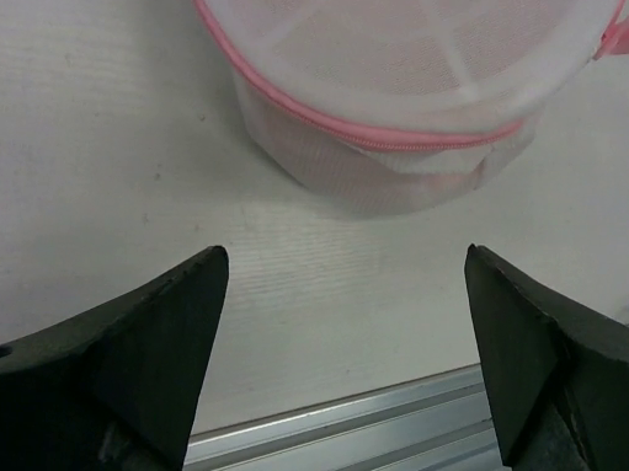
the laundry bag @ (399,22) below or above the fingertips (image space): Above.
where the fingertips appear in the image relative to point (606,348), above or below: Above.
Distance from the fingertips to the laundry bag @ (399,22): 8 centimeters.
